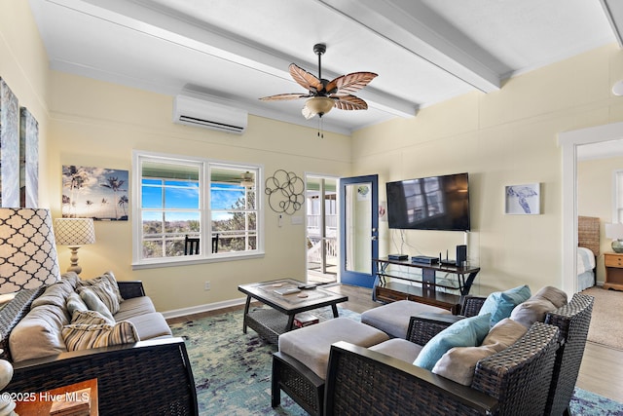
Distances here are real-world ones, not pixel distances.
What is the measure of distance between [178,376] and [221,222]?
2.93 m

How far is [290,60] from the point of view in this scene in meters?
3.22

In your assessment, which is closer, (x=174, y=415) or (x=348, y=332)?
(x=174, y=415)

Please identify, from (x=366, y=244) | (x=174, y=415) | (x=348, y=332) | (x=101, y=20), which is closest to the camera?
(x=174, y=415)

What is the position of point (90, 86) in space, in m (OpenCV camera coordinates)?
(-2.49, -1.37, 3.42)

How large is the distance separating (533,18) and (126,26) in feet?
11.3

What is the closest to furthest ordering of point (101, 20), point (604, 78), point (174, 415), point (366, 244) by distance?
1. point (174, 415)
2. point (101, 20)
3. point (604, 78)
4. point (366, 244)

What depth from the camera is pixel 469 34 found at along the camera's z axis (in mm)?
2859

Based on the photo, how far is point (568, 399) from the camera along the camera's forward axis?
1778 mm

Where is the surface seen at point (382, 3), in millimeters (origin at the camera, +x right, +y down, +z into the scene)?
(531, -1537, 2287)

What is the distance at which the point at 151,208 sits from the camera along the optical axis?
389cm

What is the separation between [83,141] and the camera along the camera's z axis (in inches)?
133

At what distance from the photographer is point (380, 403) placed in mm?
1433

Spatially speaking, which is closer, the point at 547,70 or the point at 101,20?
the point at 101,20

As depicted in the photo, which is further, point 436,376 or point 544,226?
point 544,226

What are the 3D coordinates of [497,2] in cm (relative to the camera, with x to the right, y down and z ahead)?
(148, -163, 242)

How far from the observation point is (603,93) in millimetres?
3070

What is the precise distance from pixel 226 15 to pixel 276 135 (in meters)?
2.40

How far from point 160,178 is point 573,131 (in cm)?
485

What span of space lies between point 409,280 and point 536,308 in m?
2.81

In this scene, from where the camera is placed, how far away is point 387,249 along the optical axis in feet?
17.0

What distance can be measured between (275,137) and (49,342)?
154 inches

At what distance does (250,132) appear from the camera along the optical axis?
460 cm
